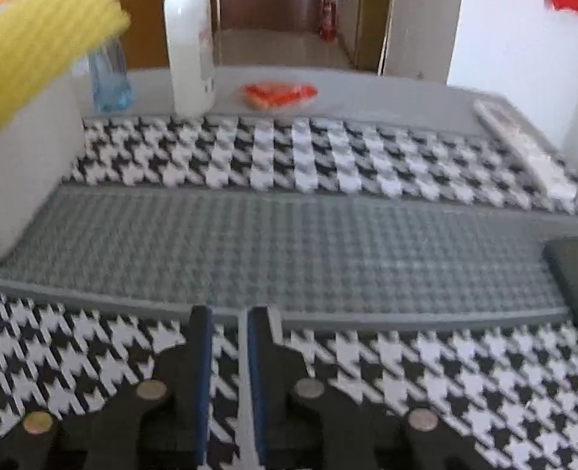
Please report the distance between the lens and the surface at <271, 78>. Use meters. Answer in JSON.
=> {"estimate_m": 0.455}
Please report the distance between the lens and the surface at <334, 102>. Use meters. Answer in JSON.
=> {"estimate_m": 0.414}
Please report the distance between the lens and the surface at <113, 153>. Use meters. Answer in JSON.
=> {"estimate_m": 0.314}
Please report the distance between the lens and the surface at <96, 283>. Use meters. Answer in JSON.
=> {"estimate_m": 0.208}
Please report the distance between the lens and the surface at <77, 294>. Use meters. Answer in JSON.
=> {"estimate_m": 0.201}
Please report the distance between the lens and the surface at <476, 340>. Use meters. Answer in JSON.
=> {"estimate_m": 0.201}
